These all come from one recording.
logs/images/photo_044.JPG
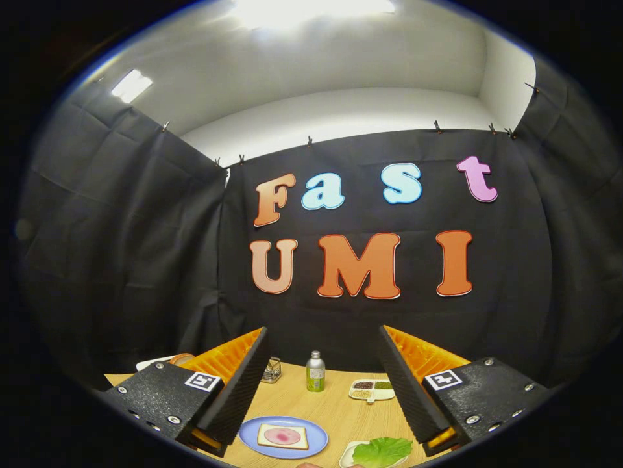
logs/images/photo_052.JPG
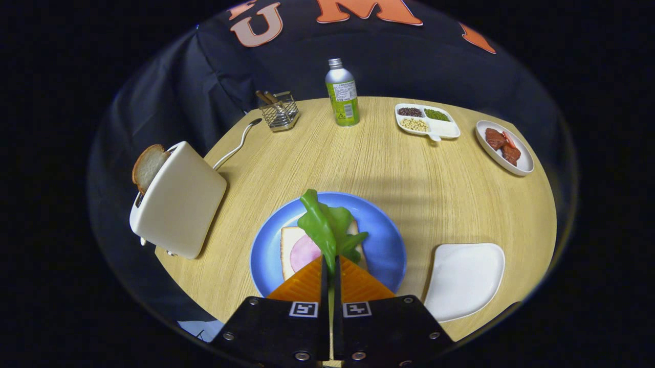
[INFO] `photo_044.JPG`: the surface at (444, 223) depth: 78.9 cm
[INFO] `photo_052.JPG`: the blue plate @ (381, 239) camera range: 19.7 cm
